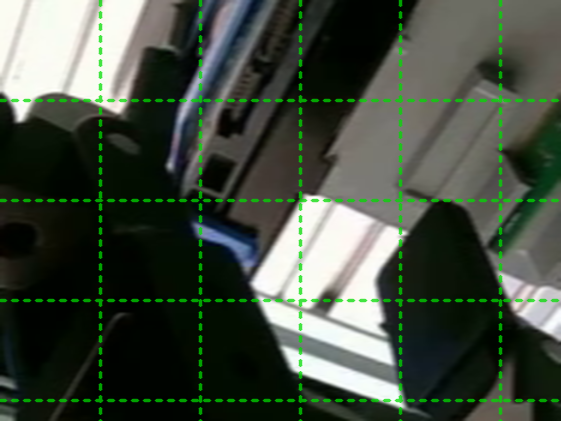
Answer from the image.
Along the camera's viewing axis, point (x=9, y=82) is 31cm out.
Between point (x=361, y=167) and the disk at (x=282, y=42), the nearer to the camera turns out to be the disk at (x=282, y=42).
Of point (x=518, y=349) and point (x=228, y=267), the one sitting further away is point (x=518, y=349).
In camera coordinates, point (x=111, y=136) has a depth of 11cm.
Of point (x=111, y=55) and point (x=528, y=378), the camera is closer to point (x=528, y=378).
